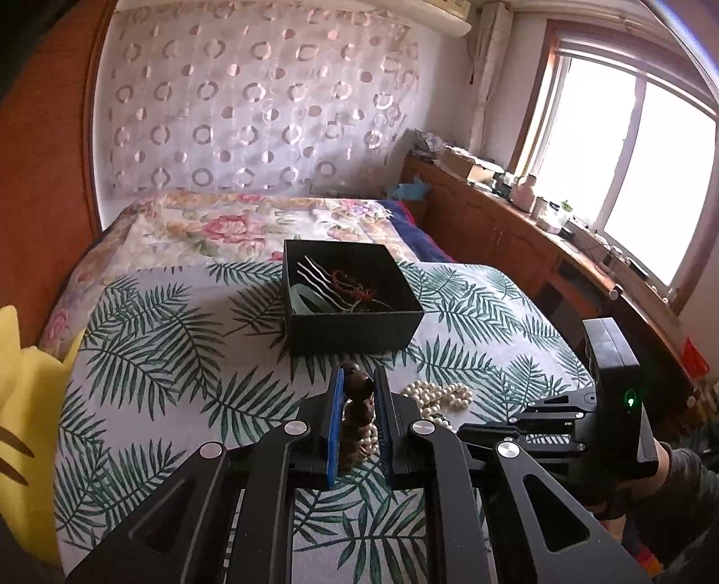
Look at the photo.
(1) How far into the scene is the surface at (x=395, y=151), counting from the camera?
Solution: 1.99 m.
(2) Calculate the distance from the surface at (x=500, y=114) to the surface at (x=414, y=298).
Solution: 2.19 m.
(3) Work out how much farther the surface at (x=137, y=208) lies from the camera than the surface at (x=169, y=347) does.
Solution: 0.65 m.
